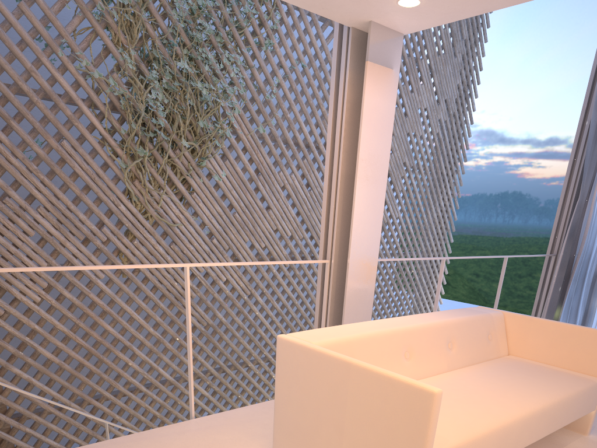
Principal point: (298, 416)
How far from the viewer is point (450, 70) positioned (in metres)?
4.30

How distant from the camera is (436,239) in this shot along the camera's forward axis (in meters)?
5.02

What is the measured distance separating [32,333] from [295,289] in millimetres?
1929

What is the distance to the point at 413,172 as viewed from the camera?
14.6ft

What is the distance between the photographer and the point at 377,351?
132 centimetres

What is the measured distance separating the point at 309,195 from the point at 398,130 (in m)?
1.19

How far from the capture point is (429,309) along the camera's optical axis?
5356 mm

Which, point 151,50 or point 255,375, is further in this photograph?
point 255,375

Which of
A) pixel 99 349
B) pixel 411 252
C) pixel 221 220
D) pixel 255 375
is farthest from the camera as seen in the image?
pixel 411 252

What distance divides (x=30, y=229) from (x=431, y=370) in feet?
6.69

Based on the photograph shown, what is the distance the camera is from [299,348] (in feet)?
3.87

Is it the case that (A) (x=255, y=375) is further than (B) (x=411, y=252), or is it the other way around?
(B) (x=411, y=252)

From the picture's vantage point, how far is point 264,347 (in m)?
3.78

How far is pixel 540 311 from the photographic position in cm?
299

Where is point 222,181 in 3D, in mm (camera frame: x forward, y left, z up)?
(2983, 473, 1466)

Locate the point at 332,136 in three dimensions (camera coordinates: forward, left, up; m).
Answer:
(1.61, -0.11, 0.94)

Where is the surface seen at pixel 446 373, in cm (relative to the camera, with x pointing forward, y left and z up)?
(149, -46, 13)

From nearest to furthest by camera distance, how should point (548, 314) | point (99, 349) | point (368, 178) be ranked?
point (368, 178) → point (548, 314) → point (99, 349)

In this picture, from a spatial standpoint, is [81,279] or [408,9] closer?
[408,9]

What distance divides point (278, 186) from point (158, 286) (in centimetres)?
115

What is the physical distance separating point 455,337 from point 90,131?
2.14 metres

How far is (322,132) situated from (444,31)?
5.69ft

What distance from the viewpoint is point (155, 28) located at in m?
2.45
